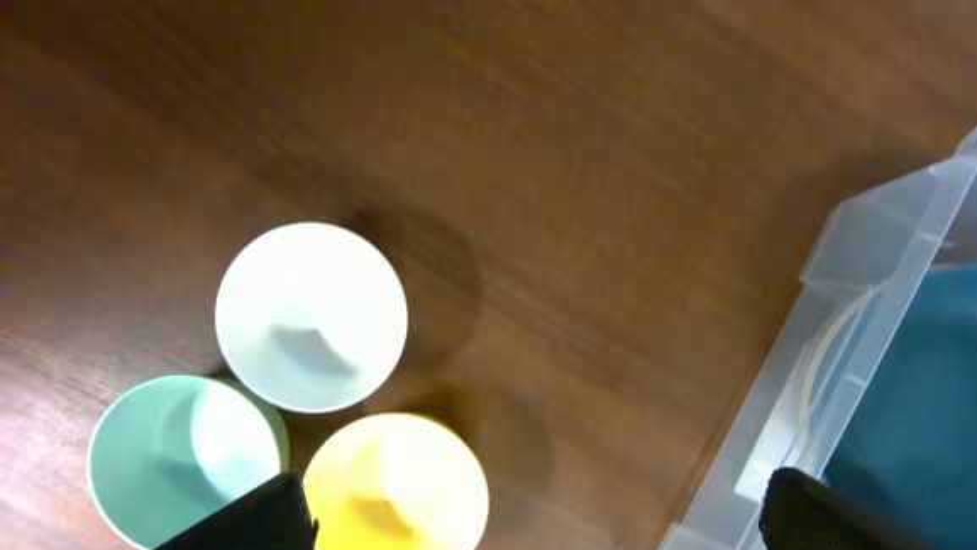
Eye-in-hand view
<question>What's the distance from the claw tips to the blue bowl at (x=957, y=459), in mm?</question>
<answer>434 millimetres.</answer>
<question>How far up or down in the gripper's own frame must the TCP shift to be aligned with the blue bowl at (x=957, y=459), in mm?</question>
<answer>203 millimetres down.</answer>
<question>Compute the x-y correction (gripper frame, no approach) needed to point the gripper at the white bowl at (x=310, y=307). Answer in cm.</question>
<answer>16.6 centimetres to the left, 10.0 centimetres down.</answer>
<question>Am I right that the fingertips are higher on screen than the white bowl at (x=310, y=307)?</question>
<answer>No.</answer>
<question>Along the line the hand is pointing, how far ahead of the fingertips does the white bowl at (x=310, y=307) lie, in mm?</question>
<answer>280 millimetres.</answer>
